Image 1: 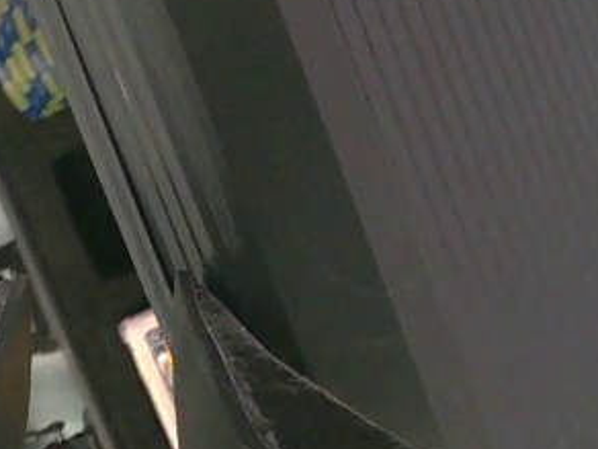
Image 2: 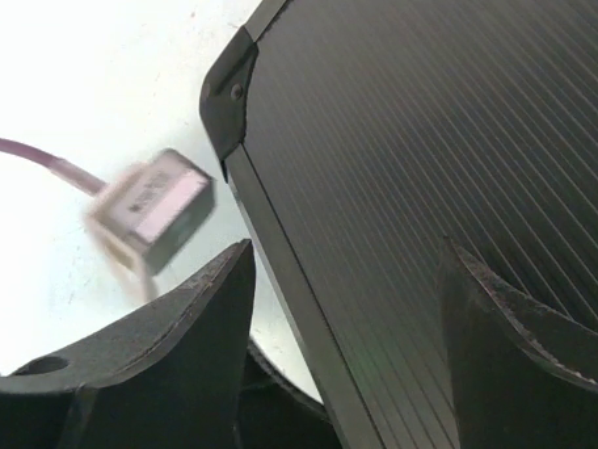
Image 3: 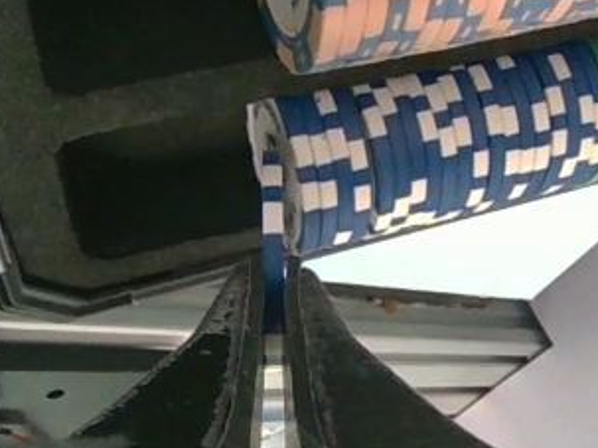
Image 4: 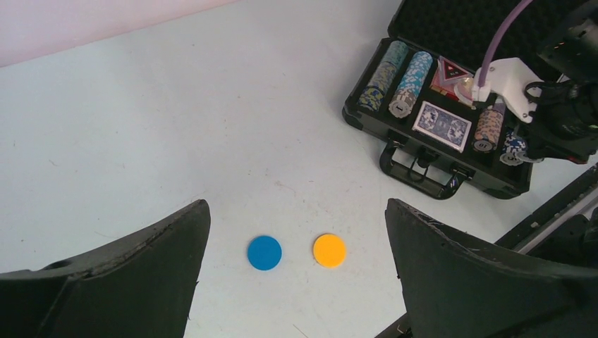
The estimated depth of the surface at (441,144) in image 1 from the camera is 0.20 meters.
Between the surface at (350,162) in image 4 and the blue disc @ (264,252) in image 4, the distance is 0.21 meters.
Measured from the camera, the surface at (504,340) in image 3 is 0.43 meters away.
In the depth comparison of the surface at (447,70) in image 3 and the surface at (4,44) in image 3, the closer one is the surface at (4,44) in image 3.
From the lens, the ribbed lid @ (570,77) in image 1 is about 0.21 meters away.
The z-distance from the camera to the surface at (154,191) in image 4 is 0.47 meters.
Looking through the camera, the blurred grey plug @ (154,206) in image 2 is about 0.23 meters away.
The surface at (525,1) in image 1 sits 0.21 meters from the camera.
